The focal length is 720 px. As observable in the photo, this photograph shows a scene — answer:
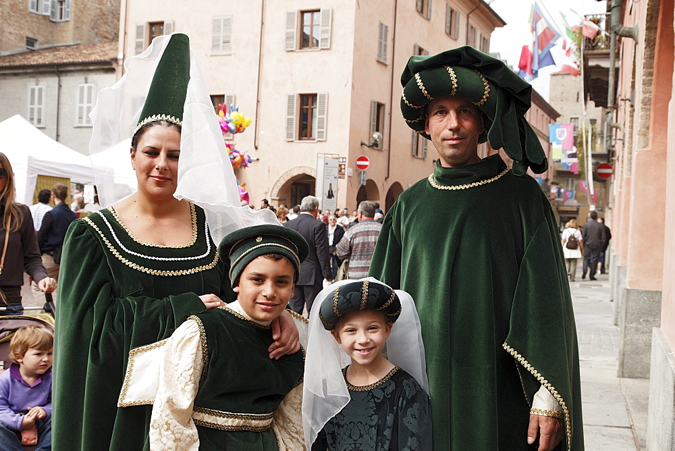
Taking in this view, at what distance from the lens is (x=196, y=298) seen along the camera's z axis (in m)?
2.46

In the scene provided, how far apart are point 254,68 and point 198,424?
74.0 feet

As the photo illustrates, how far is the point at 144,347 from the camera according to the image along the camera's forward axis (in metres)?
2.38

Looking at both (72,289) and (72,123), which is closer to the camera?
(72,289)

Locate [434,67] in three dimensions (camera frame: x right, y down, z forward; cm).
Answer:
(35, -58, 263)

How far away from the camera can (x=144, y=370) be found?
237cm

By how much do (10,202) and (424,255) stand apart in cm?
337

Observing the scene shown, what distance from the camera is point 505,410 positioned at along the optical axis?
8.41 feet

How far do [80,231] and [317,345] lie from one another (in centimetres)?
91

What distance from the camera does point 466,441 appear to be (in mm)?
2471

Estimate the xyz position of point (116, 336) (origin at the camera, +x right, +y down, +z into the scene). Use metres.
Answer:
(-0.74, 0.37, 2.42)

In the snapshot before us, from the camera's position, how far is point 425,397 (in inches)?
99.3

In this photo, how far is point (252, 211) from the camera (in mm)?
2879

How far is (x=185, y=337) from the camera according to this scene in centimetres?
234

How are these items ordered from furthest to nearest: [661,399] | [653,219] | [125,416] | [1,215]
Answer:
[653,219] > [1,215] > [661,399] > [125,416]

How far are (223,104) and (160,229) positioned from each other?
712 cm

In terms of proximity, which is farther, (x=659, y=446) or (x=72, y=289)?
(x=659, y=446)

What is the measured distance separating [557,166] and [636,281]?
5572 cm

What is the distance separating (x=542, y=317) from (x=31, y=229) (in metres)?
3.79

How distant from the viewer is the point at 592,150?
30438 millimetres

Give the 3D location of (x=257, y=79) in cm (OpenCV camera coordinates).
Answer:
(-266, -485, 2395)

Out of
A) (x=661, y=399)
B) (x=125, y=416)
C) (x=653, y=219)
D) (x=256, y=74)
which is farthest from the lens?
(x=256, y=74)

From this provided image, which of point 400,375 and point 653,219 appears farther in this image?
point 653,219
